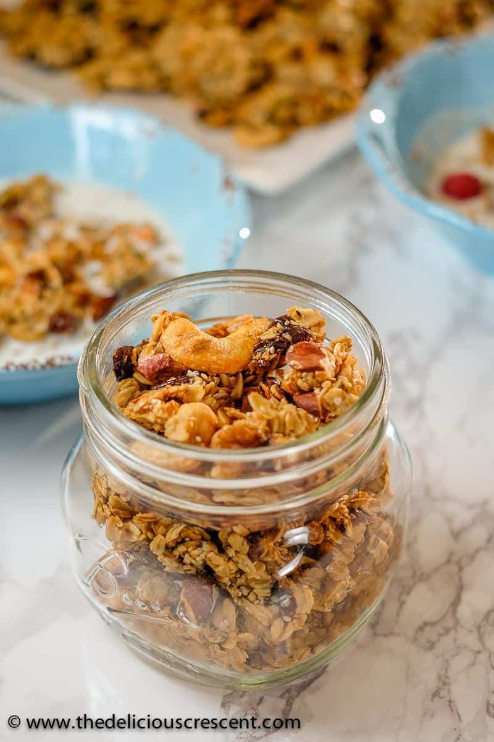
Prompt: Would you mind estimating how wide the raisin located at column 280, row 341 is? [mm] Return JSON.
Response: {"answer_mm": 9}

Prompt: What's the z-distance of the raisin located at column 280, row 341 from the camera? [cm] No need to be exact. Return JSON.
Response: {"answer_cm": 36}

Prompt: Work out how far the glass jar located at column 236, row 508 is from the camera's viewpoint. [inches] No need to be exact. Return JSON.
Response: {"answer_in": 13}

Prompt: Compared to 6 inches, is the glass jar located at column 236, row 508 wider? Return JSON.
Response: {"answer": false}

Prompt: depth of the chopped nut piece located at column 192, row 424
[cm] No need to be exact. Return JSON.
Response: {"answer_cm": 34}

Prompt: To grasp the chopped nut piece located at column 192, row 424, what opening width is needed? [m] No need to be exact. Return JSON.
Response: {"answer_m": 0.01}

